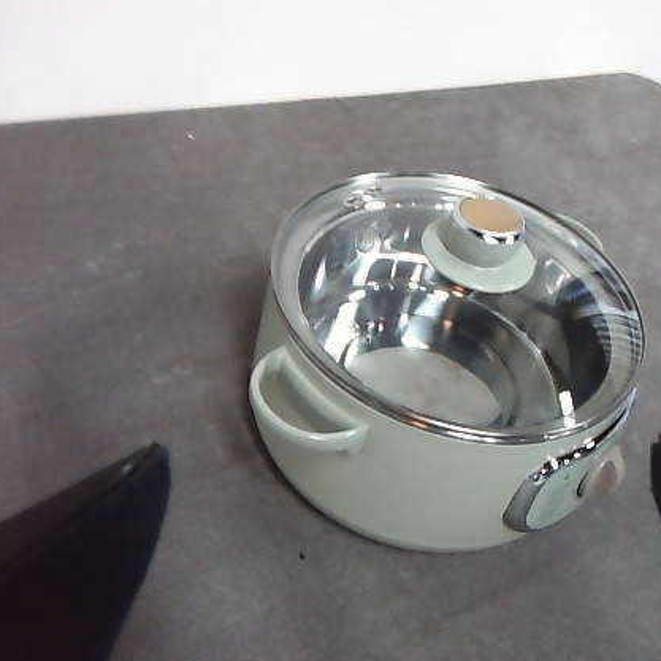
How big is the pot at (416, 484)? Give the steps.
Actual span ≈ 22.9 cm
Opposite edges: (259, 331), (635, 398)
Span in the image = sqrt((635 - 259)^2 + (398 - 331)^2) = 382 px
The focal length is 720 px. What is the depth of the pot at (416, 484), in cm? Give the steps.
Depth = focal length * actual span / span in the image = 720 * 22.9 / 382 = 43.2 cm
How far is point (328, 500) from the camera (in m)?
0.431
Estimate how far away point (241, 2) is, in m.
0.750
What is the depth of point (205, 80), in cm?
79.3
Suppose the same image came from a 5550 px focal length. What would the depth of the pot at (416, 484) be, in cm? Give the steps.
Depth = focal length * actual span / span in the image = 5550 * 22.9 / 382 = 332.7 cm
